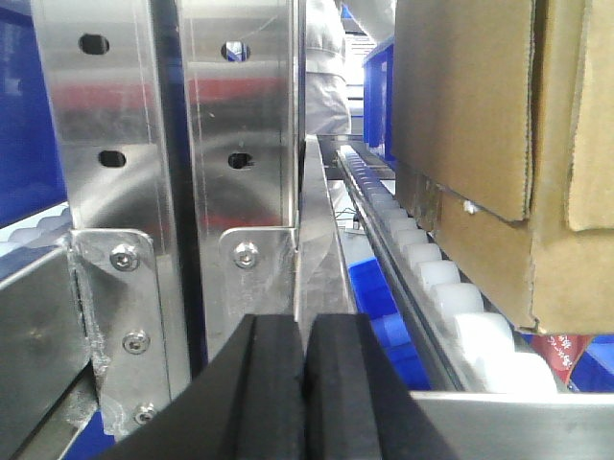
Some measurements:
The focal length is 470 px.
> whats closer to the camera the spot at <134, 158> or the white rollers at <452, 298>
Going with the spot at <134, 158>.
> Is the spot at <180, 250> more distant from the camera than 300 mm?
no
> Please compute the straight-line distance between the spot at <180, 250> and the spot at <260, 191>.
~53 mm
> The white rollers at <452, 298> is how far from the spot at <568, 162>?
Estimated: 122 mm.
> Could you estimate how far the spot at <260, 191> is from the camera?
That's 230 mm.
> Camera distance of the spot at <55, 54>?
Roughly 205 mm from the viewpoint.
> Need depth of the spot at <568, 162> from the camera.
Roughly 190 mm from the viewpoint.
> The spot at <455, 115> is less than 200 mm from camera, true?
no
